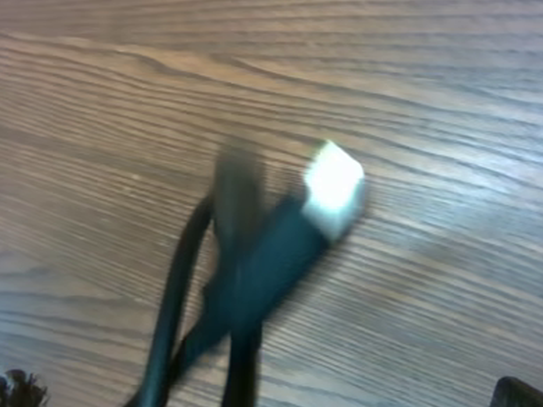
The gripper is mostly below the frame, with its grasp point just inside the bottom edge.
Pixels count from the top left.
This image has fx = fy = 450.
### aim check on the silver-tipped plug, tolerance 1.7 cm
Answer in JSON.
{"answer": false}

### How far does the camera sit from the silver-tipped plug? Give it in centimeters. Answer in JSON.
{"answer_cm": 24.6}

